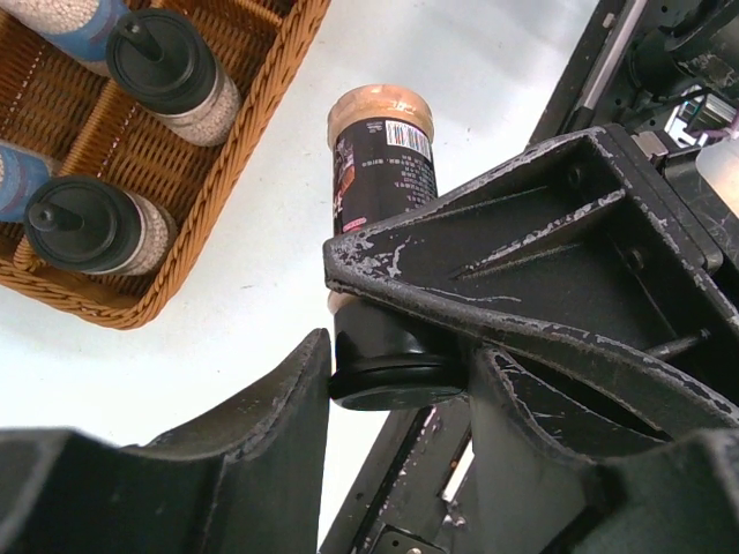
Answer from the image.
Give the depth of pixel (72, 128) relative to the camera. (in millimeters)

434 mm

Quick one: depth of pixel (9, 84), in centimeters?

41.2 cm

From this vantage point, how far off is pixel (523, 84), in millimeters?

459 mm

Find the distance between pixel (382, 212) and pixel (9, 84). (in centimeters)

41.0 cm

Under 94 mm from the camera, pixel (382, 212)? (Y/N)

N

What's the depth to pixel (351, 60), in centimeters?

44.9 cm

